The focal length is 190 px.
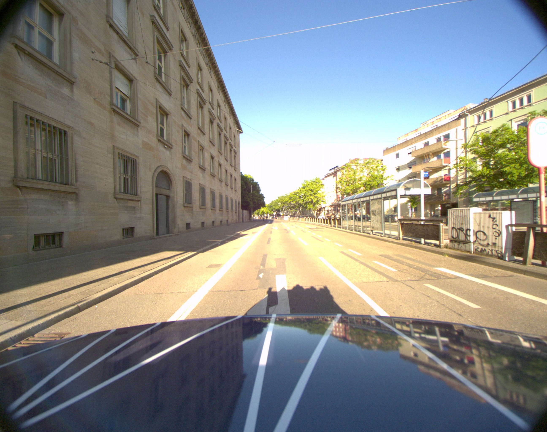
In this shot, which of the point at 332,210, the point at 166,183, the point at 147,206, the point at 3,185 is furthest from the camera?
the point at 332,210

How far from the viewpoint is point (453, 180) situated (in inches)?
1173

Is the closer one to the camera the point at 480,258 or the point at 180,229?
the point at 480,258

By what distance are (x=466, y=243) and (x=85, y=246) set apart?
44.8 ft

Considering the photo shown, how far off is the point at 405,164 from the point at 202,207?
3907 centimetres

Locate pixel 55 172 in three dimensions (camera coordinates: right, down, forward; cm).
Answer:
(-773, -162, 678)

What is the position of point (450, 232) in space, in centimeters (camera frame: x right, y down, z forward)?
(617, 50, 673)

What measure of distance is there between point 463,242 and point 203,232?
17.6 metres

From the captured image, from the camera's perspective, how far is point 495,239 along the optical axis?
5.41 m

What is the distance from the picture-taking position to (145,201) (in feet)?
36.1

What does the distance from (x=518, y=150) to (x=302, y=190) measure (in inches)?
1846

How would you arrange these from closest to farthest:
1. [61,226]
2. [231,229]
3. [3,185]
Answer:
[3,185]
[61,226]
[231,229]

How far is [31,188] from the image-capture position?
580 centimetres

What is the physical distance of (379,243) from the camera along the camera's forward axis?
395 inches

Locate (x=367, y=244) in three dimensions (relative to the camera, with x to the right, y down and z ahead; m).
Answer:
(4.81, 1.36, 9.96)

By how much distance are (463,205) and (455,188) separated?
652 centimetres

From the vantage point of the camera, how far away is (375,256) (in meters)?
7.22

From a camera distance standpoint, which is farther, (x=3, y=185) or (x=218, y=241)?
(x=218, y=241)

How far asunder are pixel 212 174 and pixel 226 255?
16.3 metres

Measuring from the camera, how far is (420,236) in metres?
8.13

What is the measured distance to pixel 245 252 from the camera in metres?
9.15

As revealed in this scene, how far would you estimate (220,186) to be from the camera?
2616 centimetres

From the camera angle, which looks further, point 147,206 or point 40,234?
point 147,206
